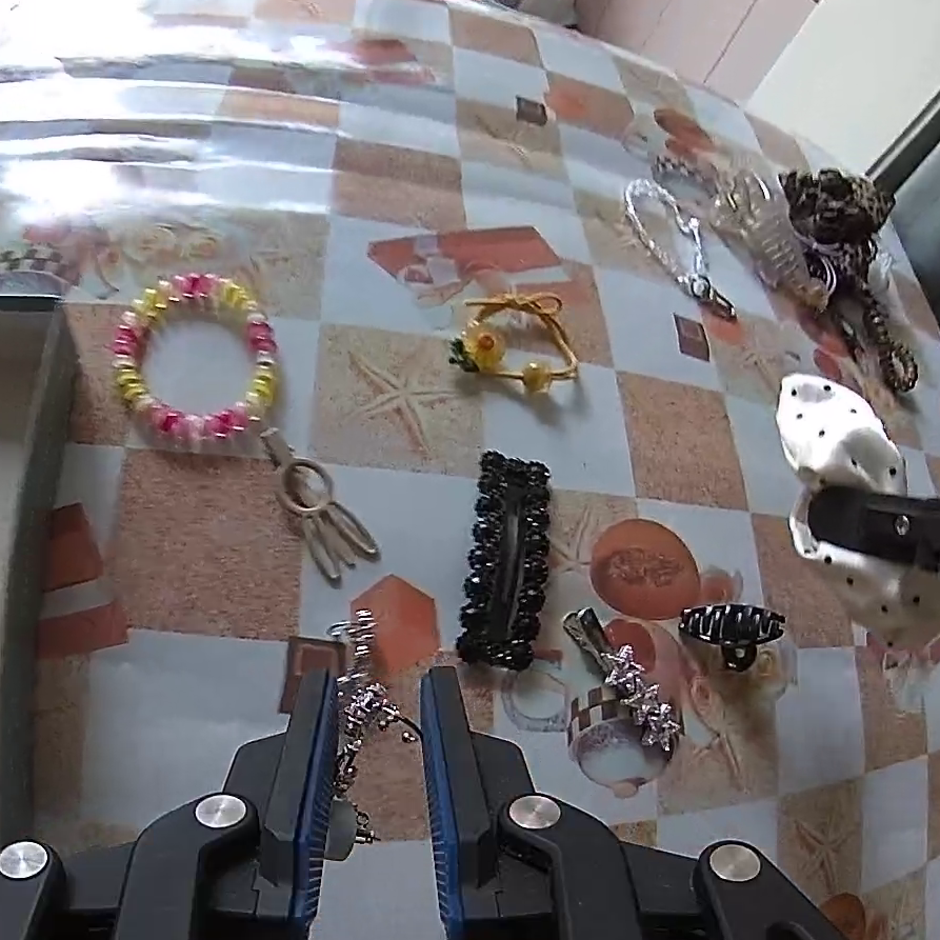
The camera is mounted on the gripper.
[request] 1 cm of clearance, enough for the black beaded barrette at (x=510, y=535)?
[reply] no
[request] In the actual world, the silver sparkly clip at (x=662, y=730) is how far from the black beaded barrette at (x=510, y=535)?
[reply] about 9.3 cm
